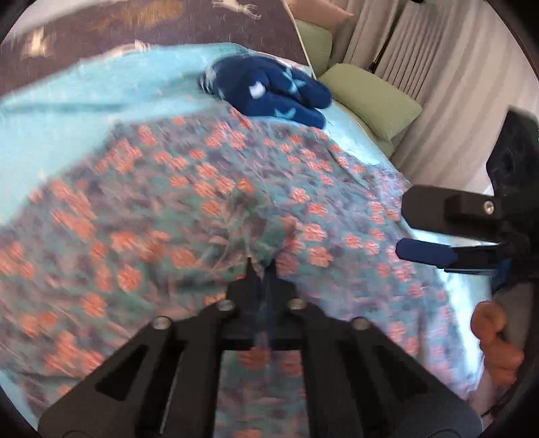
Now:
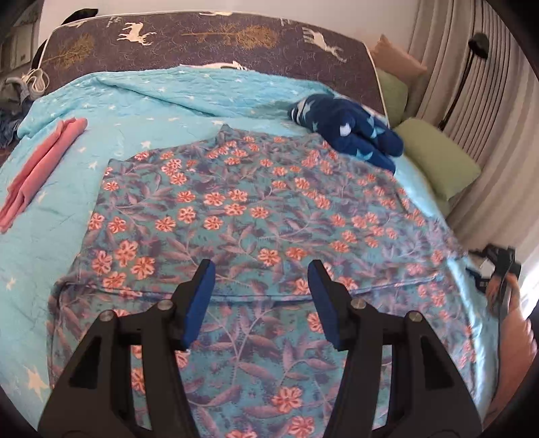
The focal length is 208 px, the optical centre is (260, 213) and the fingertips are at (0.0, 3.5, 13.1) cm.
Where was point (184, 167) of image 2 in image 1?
[72, 192]
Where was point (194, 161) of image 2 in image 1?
[83, 179]
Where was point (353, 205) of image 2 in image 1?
[276, 181]
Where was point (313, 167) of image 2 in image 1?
[221, 145]
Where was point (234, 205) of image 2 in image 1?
[125, 230]
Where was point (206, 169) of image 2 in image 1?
[96, 187]
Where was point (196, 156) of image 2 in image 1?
[85, 172]
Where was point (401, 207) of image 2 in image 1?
[338, 167]
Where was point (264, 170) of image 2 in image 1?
[162, 168]
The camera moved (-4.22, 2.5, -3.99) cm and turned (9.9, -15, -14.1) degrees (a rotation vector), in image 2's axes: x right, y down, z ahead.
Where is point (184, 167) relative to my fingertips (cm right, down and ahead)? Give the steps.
Match in image 1: (72, 192)
Lens distortion: too large to triangulate
Depth by eye ≈ 22.6 cm
Right of the camera ≈ -8.8 cm
Down from the camera ≈ -5.3 cm
From the fingertips = (right, down, depth) - fingertips = (-8.8, -5.3, 22.6) - (0.0, 3.5, 13.1) = (-8.8, -8.8, 9.5) cm
Between the fingers? no
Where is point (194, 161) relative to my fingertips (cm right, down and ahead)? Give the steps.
Match in image 1: (83, 179)
Lens distortion: too large to triangulate
Depth by eye ≈ 23.8 cm
Right of the camera ≈ -8.0 cm
Down from the camera ≈ -6.3 cm
From the fingertips = (right, down, depth) - fingertips = (-8.0, -6.3, 23.8) - (0.0, 3.5, 13.1) = (-8.0, -9.8, 10.7) cm
Between the fingers? no
